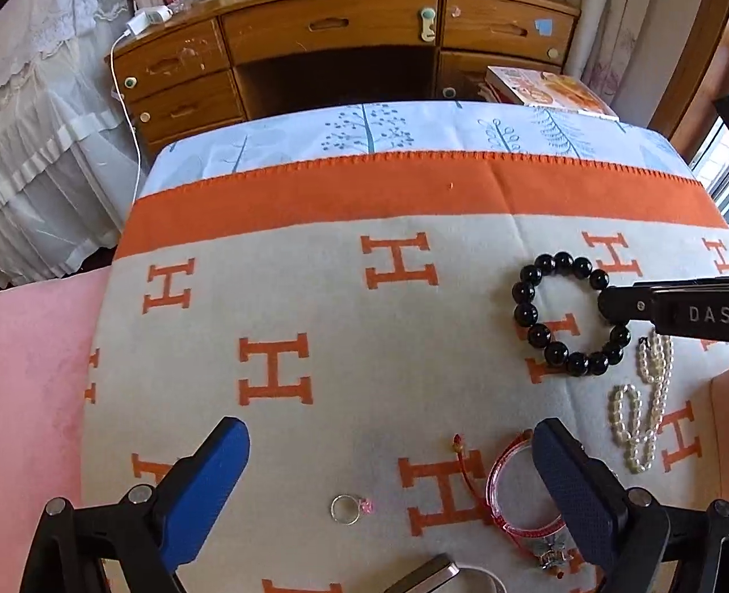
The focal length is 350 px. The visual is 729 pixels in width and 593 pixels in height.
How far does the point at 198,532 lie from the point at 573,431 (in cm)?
19.6

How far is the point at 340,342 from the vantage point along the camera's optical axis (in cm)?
20.7

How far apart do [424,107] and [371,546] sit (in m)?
0.383

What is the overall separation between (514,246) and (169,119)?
969 mm

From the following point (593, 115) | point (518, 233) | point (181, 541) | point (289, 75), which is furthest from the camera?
point (289, 75)

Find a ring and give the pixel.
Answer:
(346,508)

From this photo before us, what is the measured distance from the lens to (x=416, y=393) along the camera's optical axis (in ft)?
0.618

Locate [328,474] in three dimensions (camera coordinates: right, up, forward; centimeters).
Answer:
(-2.0, -9.5, 17.0)

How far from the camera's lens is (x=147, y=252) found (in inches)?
10.15

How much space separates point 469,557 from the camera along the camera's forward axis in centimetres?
14.1

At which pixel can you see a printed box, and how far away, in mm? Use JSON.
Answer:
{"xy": [553, 92], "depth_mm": 536}

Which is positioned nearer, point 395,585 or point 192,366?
point 395,585

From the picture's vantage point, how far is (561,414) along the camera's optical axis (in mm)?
174

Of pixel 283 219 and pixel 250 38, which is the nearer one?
pixel 283 219

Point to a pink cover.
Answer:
[9,393]

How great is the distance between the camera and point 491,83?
0.589m

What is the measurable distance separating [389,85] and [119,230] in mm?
954

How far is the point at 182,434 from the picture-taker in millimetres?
184

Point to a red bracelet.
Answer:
[502,484]

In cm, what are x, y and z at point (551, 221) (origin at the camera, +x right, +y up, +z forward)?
(14.5, 6.1, 24.3)

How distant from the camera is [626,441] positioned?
0.159 meters
